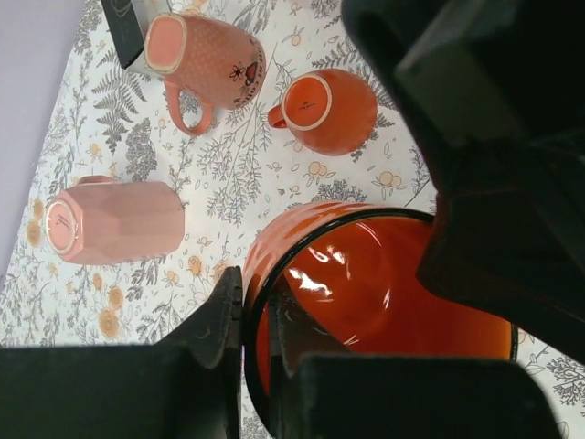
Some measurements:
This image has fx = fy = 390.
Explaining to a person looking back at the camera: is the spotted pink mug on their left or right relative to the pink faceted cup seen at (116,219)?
Left

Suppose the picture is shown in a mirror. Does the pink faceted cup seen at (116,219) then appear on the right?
Yes

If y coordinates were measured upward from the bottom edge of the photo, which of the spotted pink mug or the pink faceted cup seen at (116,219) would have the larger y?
The spotted pink mug

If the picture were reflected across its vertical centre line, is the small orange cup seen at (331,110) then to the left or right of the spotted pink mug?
Left

